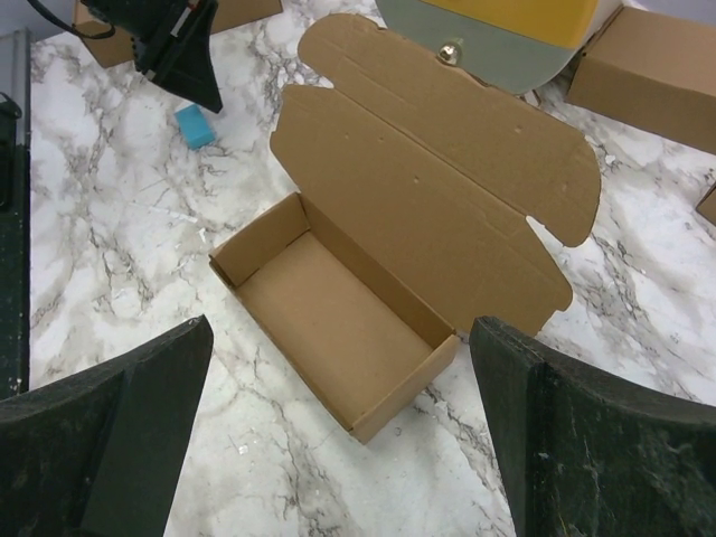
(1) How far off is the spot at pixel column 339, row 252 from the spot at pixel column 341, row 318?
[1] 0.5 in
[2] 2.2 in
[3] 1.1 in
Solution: 2
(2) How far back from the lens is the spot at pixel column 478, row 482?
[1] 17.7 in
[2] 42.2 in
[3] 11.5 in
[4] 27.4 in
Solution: 3
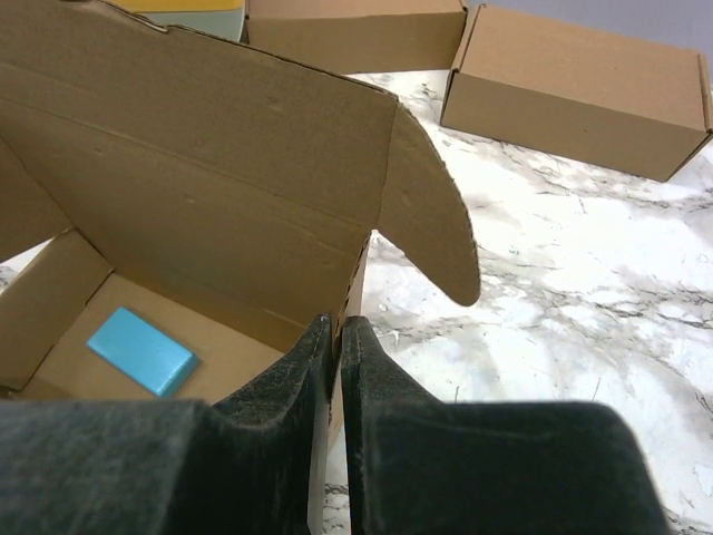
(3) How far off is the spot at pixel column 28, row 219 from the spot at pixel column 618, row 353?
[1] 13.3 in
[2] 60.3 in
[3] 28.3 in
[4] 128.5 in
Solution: 1
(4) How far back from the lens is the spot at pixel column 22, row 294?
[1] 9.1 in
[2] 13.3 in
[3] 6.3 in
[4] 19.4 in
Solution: 1
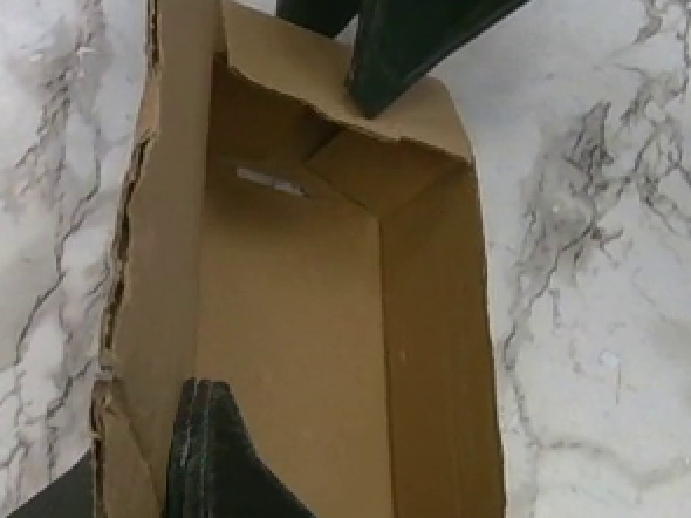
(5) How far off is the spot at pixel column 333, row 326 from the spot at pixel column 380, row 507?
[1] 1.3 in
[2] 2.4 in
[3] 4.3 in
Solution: 2
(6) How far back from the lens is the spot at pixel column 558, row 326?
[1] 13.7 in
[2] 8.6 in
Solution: 1
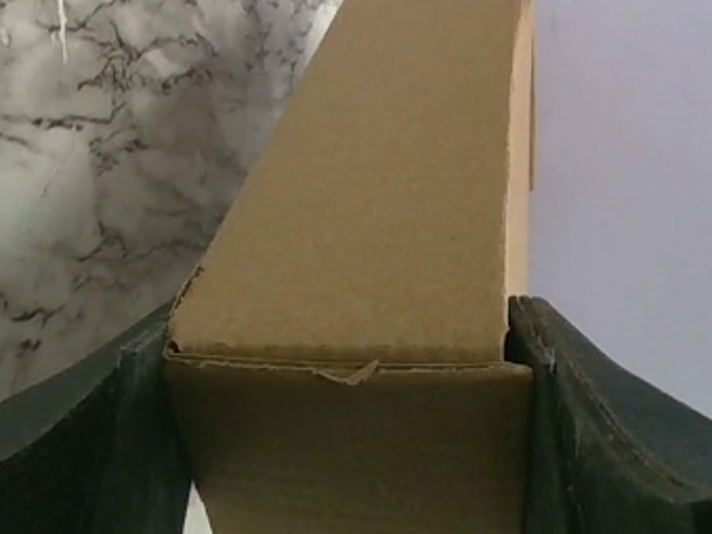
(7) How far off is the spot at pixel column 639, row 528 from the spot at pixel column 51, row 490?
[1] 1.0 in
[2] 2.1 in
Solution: 2
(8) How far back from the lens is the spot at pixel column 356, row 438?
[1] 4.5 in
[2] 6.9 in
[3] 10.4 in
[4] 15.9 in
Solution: 1
